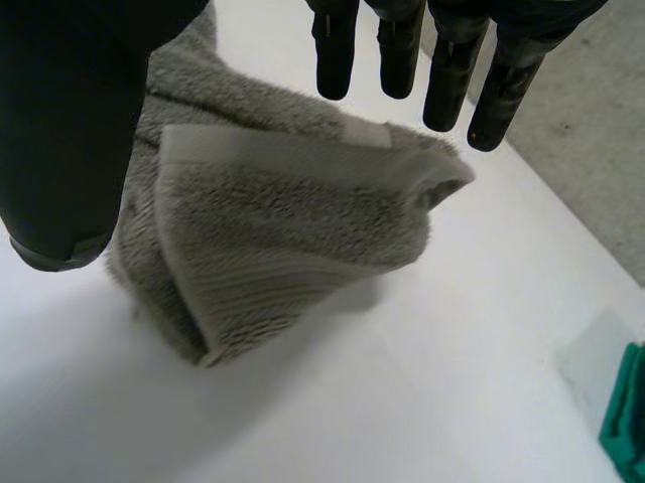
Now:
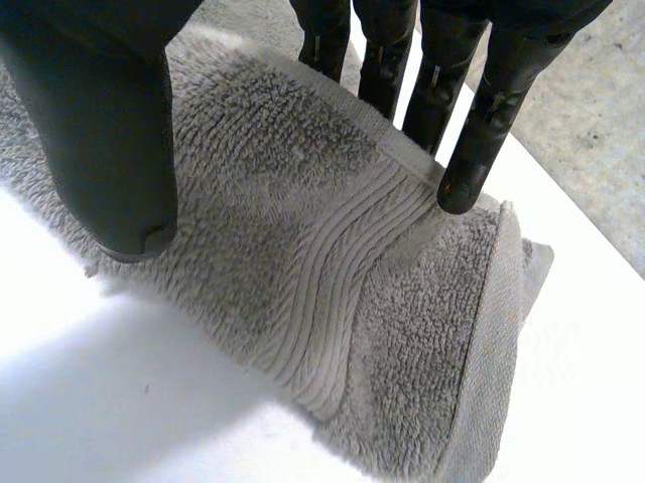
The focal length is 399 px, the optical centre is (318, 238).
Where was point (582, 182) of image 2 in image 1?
[556, 168]
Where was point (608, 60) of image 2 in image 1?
[577, 55]
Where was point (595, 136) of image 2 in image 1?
[566, 126]
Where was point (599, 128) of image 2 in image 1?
[570, 118]
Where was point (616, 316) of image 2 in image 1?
[581, 287]
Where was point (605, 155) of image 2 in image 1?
[576, 143]
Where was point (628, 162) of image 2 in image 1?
[597, 149]
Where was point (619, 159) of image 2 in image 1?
[589, 146]
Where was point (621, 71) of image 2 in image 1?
[589, 65]
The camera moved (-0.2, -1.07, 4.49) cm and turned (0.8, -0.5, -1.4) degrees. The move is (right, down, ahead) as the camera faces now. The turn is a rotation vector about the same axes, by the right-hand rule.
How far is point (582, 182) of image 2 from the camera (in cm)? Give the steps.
In image 1: (556, 168)
Lens distortion: small
With the camera's turn undone = (556, 168) rotated by (-0.8, 0.5, 1.4) degrees = (562, 179)
Parallax in x = 562 - 582 = -20 px
Pixels from centre = 562 - 318 = 244 px
Depth = (focal length * move right - pixels from centre * move ahead) / parallax = (399 * (-0.2) - 244 * 4.49) / (-20) = (-79.8 - 1095.56) / (-20) = -1175.36 / (-20) = 58.8 cm
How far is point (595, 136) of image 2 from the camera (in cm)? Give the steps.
In image 1: (566, 126)
Lens distortion: small
With the camera's turn undone = (566, 126) rotated by (-0.8, 0.5, 1.4) degrees = (573, 138)
Parallax in x = 573 - 595 = -22 px
Pixels from centre = 573 - 318 = 255 px
Depth = (focal length * move right - pixels from centre * move ahead) / parallax = (399 * (-0.2) - 255 * 4.49) / (-22) = (-79.8 - 1144.95) / (-22) = -1224.75 / (-22) = 55.7 cm
